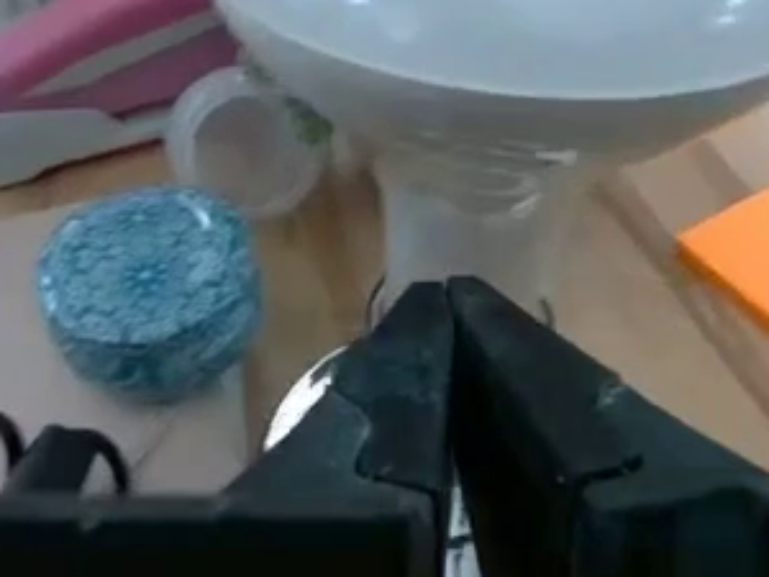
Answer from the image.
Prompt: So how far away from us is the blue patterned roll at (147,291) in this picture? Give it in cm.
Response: Its depth is about 22.9 cm.

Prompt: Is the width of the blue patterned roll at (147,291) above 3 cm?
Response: yes

